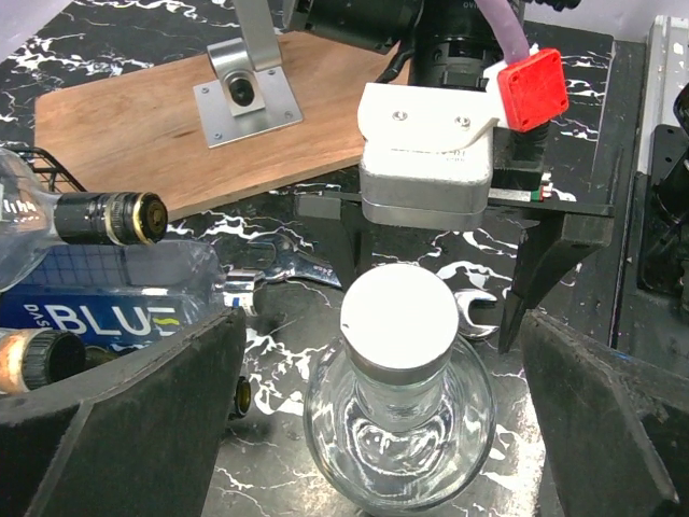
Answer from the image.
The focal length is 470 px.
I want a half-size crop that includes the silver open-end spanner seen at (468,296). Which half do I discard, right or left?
left
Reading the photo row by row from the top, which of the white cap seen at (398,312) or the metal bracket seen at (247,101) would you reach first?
the metal bracket
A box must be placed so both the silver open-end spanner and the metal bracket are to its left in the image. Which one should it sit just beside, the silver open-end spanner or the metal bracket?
the silver open-end spanner
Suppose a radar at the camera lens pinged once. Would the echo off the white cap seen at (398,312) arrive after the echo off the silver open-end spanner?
no
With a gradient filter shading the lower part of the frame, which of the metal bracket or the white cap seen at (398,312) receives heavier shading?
the white cap
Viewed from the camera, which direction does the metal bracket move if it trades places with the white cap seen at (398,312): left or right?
right
